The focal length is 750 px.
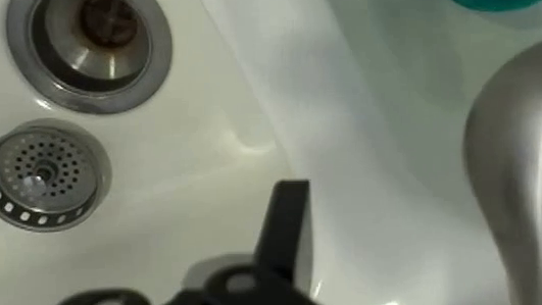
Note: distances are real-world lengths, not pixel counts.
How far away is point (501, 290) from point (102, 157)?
0.326 meters

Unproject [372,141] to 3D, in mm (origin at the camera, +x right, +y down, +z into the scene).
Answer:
(51, -6, 377)

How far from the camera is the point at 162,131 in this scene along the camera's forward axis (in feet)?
1.882

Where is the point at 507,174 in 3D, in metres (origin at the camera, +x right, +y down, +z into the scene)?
(0.048, 0.005, 0.147)

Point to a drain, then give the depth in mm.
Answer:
[91,36], 548 mm

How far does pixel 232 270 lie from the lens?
0.121 metres

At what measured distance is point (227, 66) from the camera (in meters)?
0.545

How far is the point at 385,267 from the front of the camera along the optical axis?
0.392 meters

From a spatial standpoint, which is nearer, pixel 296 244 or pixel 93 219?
pixel 296 244

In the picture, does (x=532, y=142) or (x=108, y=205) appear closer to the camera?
(x=532, y=142)

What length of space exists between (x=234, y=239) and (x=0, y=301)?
0.601 ft

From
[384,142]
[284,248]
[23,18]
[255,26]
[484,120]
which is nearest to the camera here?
[284,248]

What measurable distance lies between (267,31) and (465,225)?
0.145 metres

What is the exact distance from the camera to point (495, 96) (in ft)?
0.495

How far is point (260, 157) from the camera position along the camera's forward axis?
574mm

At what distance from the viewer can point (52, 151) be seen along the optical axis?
57.3cm

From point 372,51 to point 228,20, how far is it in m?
0.105

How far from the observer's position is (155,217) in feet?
1.961

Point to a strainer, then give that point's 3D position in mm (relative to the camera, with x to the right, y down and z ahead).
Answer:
(42,175), at (-164, 16, 576)
